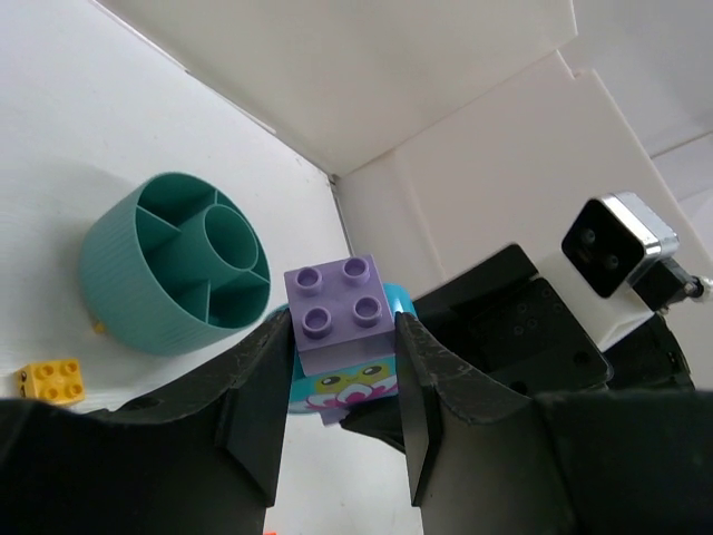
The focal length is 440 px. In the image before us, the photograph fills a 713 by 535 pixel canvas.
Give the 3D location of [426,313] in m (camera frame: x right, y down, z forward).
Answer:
(0.033, 0.020, 0.217)

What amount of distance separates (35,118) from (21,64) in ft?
0.195

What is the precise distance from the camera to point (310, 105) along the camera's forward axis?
800 millimetres

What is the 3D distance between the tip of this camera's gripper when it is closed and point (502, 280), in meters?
0.114

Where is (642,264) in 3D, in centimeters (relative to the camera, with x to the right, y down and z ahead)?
(13.4, -0.4, 20.5)

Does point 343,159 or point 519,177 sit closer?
point 519,177

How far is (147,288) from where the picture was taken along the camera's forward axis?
312 millimetres

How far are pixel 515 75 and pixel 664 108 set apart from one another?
384 millimetres

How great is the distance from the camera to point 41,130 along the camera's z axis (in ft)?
1.275

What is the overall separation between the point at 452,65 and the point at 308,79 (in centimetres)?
27.4

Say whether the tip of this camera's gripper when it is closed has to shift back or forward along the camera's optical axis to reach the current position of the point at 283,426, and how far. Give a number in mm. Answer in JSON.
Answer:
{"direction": "back", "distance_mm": 23}

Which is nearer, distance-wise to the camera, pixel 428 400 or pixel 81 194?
pixel 428 400

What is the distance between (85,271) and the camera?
1.108ft

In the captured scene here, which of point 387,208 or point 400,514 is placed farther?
point 387,208

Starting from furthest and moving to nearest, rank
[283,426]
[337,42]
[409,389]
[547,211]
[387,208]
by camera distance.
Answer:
[387,208]
[547,211]
[337,42]
[283,426]
[409,389]

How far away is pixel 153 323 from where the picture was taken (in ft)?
1.083

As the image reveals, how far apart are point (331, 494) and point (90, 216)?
407mm

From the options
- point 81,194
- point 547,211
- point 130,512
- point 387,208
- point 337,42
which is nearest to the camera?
point 130,512

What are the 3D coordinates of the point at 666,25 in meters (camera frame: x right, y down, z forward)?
(0.608, -0.492, 0.855)

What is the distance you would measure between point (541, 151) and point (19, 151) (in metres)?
0.788

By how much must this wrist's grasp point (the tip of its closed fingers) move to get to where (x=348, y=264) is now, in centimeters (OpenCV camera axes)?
(0.2, -1.9, -0.1)

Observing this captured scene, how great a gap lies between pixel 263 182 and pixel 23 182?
369 millimetres

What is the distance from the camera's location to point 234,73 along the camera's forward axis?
2.275 ft

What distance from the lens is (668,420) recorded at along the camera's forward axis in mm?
32

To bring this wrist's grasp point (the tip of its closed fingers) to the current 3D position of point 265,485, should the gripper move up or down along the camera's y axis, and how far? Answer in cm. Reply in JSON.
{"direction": "down", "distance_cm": 3.4}

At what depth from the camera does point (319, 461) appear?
53.2 cm

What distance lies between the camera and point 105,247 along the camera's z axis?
0.327 meters
